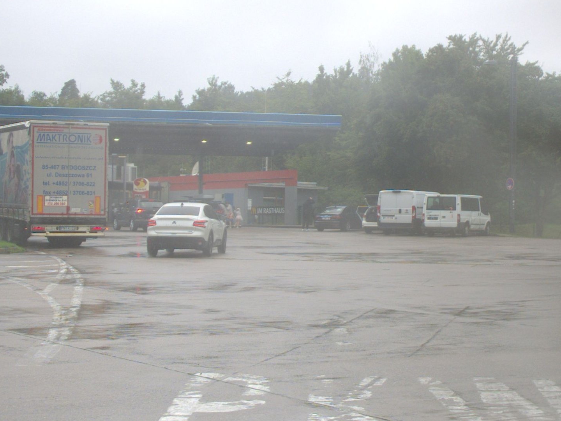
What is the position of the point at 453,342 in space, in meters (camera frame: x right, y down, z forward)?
(1.86, 1.41, 14.33)

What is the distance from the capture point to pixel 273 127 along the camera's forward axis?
7877cm

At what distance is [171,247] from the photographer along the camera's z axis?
1423 inches

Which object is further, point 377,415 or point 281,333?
point 281,333

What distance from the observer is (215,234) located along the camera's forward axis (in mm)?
36233

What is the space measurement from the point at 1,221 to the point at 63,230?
13.8 ft

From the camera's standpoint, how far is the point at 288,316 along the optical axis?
1758cm

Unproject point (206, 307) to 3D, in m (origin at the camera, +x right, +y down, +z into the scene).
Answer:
(-2.00, 2.60, 35.97)

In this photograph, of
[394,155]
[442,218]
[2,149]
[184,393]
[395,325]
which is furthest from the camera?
[394,155]

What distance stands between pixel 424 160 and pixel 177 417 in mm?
67206

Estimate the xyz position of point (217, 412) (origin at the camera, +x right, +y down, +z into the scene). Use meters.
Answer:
(-0.44, 1.42, 9.49)

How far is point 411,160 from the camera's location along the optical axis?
7643 centimetres

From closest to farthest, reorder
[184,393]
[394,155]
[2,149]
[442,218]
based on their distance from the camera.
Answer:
[184,393] < [2,149] < [442,218] < [394,155]

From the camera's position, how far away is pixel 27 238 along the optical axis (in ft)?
126

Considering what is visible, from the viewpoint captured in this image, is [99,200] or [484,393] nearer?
[484,393]

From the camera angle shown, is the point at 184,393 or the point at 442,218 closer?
the point at 184,393

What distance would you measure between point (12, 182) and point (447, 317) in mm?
26516

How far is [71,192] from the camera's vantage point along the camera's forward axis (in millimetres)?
42218

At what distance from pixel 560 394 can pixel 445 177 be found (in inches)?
2549

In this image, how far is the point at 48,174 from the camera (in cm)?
4193

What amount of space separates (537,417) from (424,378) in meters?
2.19

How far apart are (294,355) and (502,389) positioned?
8.53 ft

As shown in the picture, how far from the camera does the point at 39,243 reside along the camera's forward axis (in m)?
42.0
